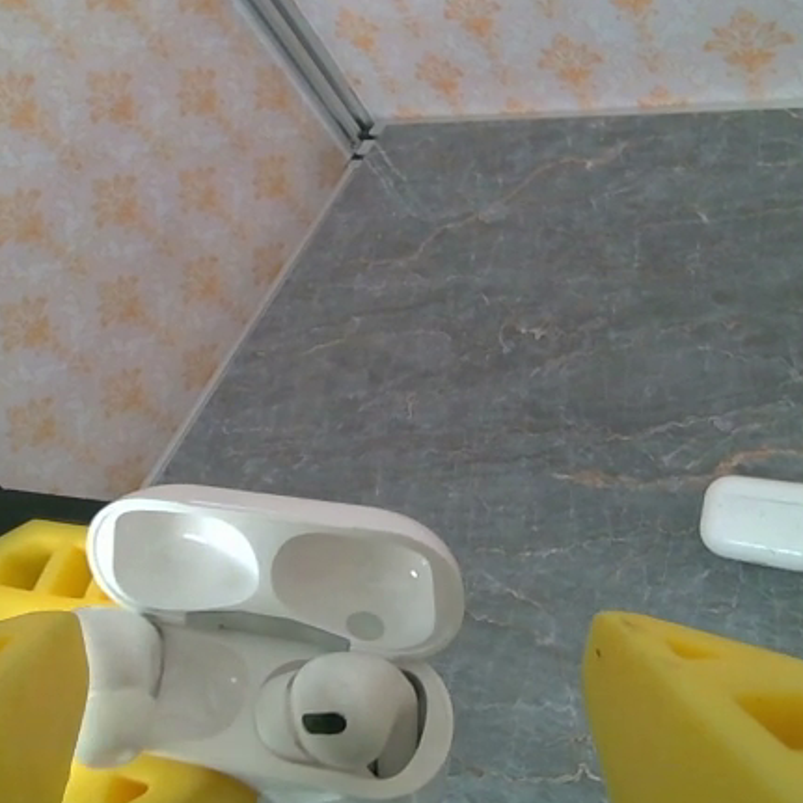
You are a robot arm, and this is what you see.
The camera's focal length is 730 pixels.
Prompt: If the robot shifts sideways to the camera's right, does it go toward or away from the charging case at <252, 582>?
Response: away from

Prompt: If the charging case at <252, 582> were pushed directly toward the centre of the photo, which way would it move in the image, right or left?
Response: right

